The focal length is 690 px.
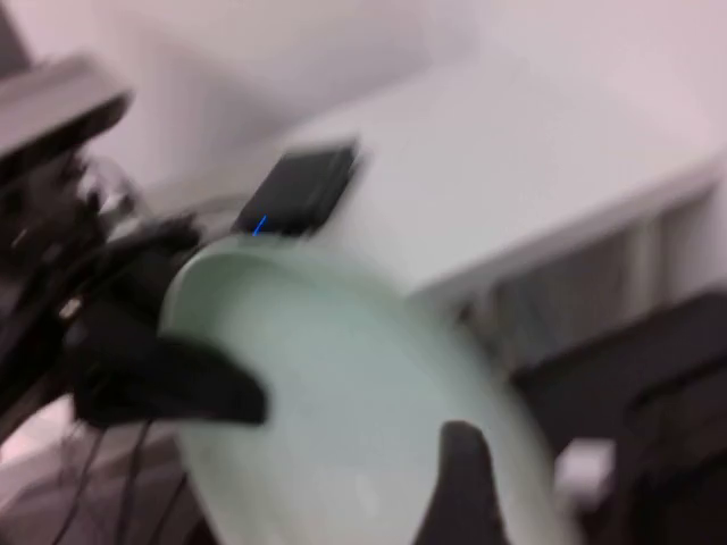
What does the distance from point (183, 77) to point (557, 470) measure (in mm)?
885

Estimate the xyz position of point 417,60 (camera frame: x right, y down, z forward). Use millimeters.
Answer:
(103, -420, 1281)

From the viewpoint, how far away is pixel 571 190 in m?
0.81

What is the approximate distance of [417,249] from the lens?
2.576 ft

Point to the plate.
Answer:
(342,387)

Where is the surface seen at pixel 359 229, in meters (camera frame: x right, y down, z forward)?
(-0.003, -0.071, 0.844)

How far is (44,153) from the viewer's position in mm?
279

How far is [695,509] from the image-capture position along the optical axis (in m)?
0.53

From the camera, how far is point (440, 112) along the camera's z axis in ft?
3.51

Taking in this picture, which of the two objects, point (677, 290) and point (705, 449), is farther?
point (677, 290)

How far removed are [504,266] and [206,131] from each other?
68.1 centimetres

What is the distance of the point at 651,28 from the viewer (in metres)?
0.80

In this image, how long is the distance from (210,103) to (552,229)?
0.69m

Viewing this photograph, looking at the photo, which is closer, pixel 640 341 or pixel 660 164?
pixel 640 341

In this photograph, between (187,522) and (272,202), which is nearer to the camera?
(187,522)

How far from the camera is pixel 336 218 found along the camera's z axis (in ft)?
2.93

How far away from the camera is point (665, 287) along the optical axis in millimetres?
977

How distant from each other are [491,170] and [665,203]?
20.9cm
